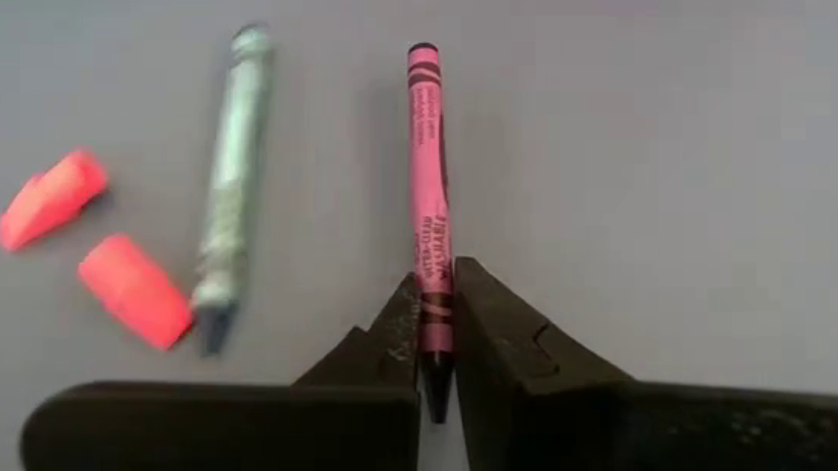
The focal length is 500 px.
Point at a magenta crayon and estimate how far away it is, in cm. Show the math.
Position in the image: (427, 195)
Edges: (424, 43), (440, 422)
Apparent span = √((440 - 424)² + (422 - 43)²) = 379 px
Actual span ≈ 9.1 cm
Depth = focal length · actual span / apparent span = 500 · 9.1 / 379 = 12.0 cm
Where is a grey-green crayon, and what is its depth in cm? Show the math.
Position in the image: (226, 181)
Edges: (207, 187), (256, 194)
Apparent span = √((256 - 207)² + (194 - 187)²) = 49 px
Actual span ≈ 1.2 cm
Depth = focal length · actual span / apparent span = 500 · 1.2 / 49 = 12.2 cm
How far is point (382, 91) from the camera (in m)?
0.14
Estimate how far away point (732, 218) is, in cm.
12.7
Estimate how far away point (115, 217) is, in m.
0.12
